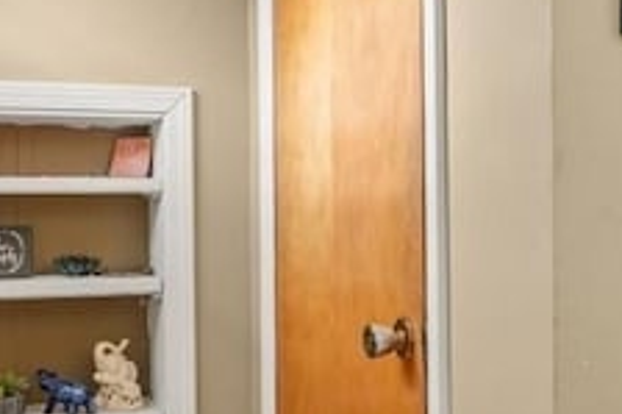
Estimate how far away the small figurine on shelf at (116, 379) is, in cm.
212.5
